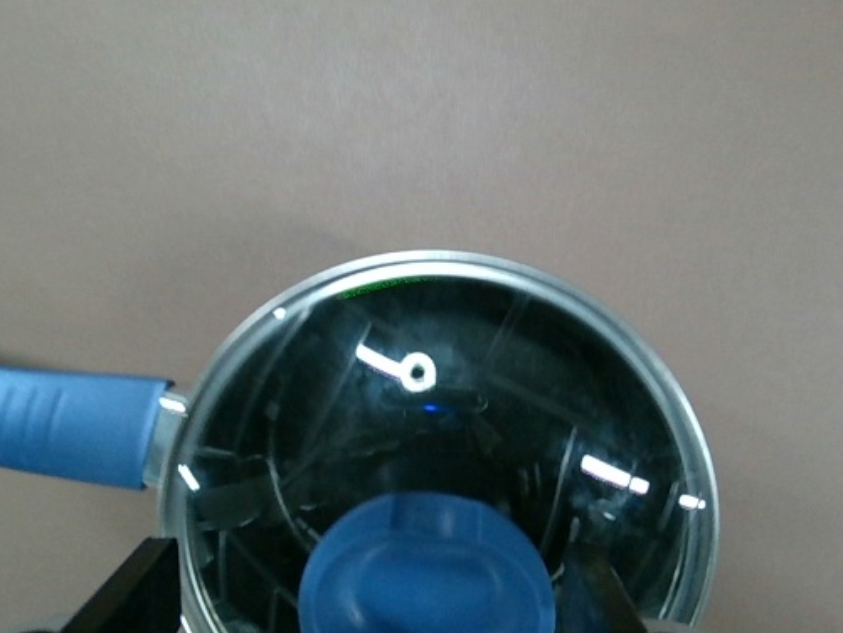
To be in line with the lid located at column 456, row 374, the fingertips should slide 1 inch to the right.
